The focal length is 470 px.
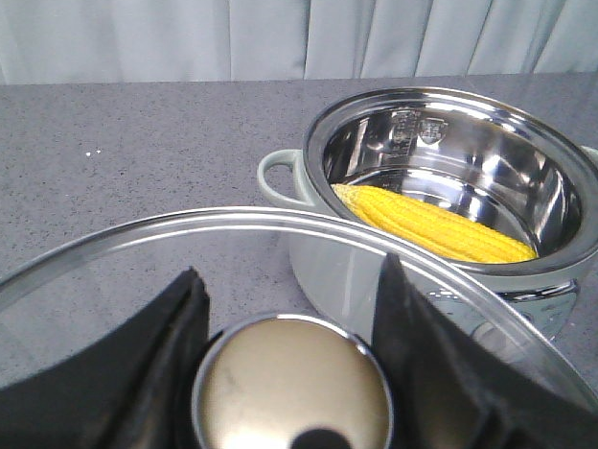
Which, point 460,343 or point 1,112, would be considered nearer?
point 460,343

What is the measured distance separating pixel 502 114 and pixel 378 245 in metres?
0.299

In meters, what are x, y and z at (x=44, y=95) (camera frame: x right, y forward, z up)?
(-0.355, 0.655, 0.180)

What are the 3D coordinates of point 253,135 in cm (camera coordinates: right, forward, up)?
(-6.1, 62.2, 11.8)

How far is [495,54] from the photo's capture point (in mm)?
780

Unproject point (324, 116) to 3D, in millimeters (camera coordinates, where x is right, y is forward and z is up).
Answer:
(22, 399, 92)

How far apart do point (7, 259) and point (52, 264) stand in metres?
0.331

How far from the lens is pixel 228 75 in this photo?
0.718 meters

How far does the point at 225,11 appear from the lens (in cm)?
64.5

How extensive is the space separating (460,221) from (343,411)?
312 millimetres

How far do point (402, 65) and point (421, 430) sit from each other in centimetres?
75.3

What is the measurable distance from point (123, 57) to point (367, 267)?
1.963ft

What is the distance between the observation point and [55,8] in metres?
0.604

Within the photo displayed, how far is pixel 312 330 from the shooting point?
10.4cm

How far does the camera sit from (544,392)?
7.5cm

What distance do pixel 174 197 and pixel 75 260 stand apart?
0.358 meters

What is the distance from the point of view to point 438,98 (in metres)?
0.452

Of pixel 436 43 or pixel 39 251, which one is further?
pixel 436 43

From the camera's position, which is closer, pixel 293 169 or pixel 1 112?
pixel 293 169

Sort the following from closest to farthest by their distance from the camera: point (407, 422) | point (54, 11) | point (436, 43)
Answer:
point (407, 422) < point (54, 11) < point (436, 43)

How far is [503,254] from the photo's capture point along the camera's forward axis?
1.151 feet

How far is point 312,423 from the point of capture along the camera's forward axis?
0.090 meters

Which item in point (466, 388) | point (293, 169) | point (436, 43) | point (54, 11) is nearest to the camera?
point (466, 388)
